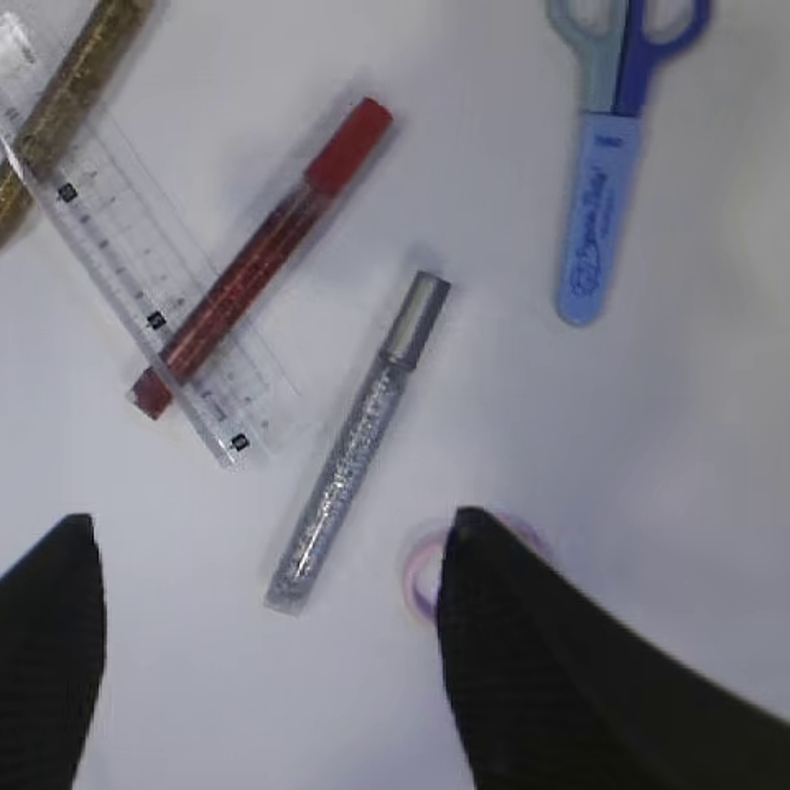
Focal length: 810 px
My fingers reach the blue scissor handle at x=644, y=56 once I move 12.5 centimeters right, 5.5 centimeters up and 17.9 centimeters forward.
